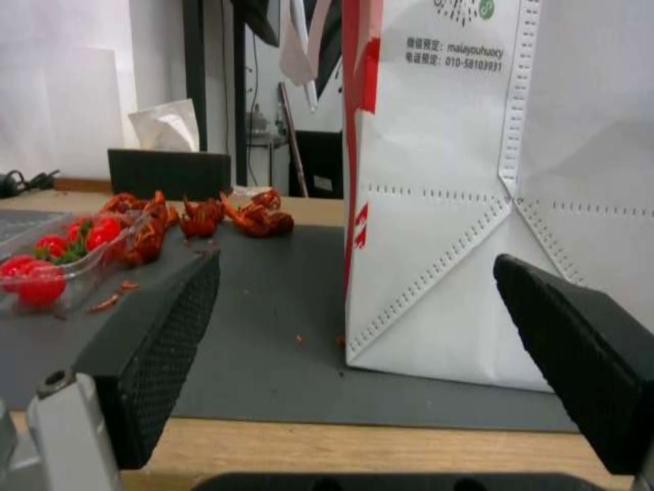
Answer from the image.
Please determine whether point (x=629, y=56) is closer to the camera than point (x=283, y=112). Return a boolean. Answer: true
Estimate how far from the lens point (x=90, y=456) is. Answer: roughly 0.061 m
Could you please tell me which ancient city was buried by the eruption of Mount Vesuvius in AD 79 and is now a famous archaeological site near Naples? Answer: Pompeii
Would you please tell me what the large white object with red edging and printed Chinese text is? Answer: It is a takeout bag.
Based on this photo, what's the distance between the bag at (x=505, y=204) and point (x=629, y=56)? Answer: roughly 0.079 m
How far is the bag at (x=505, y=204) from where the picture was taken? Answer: roughly 0.192 m
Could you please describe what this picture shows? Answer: A robot gripper's two black fingers are open over a table with a dark grey mat, on which there are a white takeout bag, a clear container of small red tomatoes and several red crayfish, with a black box and a tissue behind them.
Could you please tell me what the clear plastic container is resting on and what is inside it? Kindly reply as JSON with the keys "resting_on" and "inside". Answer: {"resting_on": "dark grey mat", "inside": "small red tomatoes"}
